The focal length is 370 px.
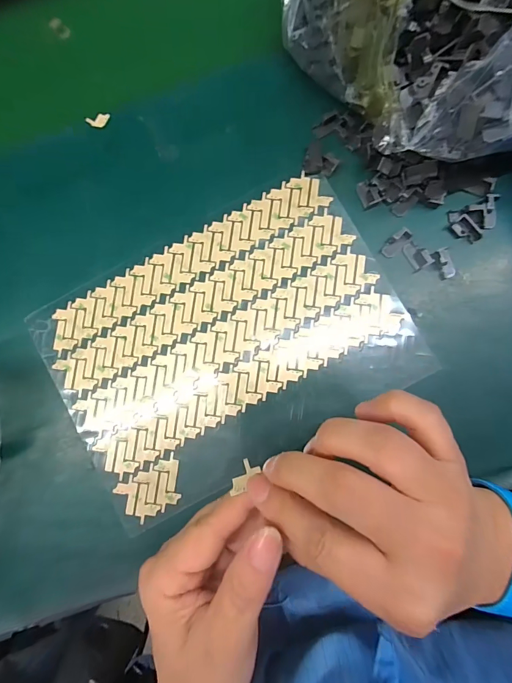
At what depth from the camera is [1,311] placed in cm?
28.0

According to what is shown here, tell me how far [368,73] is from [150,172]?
0.16 metres

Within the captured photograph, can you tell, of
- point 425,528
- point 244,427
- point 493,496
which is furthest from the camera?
point 244,427

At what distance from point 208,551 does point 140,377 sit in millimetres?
137

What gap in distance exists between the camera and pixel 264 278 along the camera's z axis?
0.893 feet

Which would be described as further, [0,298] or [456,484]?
[0,298]

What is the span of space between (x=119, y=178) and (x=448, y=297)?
0.26 metres

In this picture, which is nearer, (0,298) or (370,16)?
(370,16)

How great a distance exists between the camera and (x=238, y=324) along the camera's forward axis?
0.883 ft

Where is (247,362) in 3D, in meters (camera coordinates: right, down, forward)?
(-0.006, 0.015, 0.267)

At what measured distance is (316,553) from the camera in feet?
0.48

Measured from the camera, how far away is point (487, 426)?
254 millimetres

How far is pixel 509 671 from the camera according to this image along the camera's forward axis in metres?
0.20

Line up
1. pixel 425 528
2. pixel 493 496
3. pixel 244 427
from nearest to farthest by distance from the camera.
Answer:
1. pixel 425 528
2. pixel 493 496
3. pixel 244 427

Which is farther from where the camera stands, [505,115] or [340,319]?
[340,319]

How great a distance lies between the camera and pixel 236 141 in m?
0.28

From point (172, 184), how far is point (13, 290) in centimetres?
14.4

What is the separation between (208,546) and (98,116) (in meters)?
0.31

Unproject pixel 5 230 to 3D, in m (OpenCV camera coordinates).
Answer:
(-0.192, -0.085, 0.285)

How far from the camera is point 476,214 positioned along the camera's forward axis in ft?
0.86

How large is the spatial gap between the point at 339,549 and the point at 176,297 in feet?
0.63

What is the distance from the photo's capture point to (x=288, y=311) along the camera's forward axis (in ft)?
0.88

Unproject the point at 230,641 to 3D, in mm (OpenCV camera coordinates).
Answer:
(-11, 124, 154)
